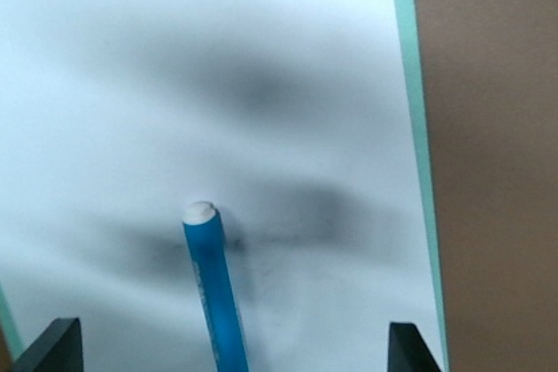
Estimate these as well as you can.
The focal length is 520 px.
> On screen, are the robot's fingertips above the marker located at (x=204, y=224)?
no
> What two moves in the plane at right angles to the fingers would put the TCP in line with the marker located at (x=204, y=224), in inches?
0.8 inches to the left and 0.6 inches up
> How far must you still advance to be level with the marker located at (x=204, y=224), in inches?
about 2.9 inches
